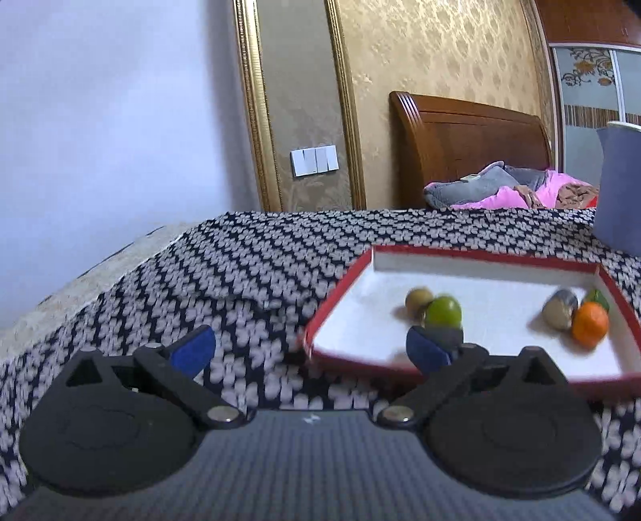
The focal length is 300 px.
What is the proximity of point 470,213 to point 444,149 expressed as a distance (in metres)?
0.821

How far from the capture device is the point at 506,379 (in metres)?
0.065

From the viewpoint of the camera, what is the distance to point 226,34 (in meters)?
0.805

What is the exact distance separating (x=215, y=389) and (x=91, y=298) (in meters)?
0.360

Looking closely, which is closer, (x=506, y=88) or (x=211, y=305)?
(x=211, y=305)

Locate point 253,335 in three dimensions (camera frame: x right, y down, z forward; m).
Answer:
(-0.060, 0.082, 0.298)

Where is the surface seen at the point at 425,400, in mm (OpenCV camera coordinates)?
(28, 36, 64)

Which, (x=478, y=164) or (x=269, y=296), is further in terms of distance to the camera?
(x=478, y=164)

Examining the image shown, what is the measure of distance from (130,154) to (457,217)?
3.047 ft

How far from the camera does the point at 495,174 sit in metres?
1.265

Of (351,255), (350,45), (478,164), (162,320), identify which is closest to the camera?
(162,320)

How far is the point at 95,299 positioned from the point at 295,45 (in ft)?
3.190

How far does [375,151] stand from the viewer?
116.0 centimetres

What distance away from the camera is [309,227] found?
1.928ft

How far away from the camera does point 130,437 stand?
0.046 meters

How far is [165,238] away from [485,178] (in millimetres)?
1358

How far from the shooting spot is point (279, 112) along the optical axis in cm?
90.6

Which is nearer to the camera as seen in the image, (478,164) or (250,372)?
(250,372)

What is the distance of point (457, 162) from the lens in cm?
126.8

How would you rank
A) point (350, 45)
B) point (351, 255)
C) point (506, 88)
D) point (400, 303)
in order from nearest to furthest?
point (400, 303) < point (351, 255) < point (350, 45) < point (506, 88)

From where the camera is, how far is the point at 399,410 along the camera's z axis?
6.2 cm

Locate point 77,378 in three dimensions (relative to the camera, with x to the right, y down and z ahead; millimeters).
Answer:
(-71, 37, 64)

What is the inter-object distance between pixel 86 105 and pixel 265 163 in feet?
2.139
